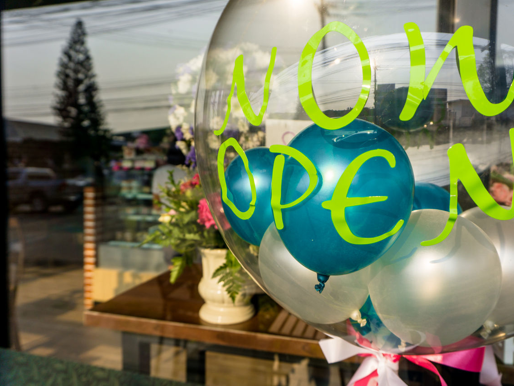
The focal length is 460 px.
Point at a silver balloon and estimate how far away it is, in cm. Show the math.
Pixel: (436, 280)
Edge pixels: (394, 333), (477, 227)
Span in pixels = √((477 - 394)² + (333 - 227)²) = 135 px
True span ≈ 11.5 cm
Distance = focal length · true span / span in pixels = 460 · 11.5 / 135 = 39.2 cm
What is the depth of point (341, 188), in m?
0.35
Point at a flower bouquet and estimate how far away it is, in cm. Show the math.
Pixel: (193, 231)
Edge pixels: (165, 185), (233, 301)
Span in pixels = √((233 - 165)² + (301 - 185)²) = 134 px
True span ≈ 24.4 cm
Distance = focal length · true span / span in pixels = 460 · 24.4 / 134 = 83.8 cm
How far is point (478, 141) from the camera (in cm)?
38.3
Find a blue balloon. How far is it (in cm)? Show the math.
Pixel: (360, 218)
Edge pixels: (316, 288), (371, 123)
Span in pixels = √((371 - 316)² + (288 - 123)²) = 174 px
True span ≈ 13.9 cm
Distance = focal length · true span / span in pixels = 460 · 13.9 / 174 = 36.7 cm
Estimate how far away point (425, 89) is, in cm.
36.1
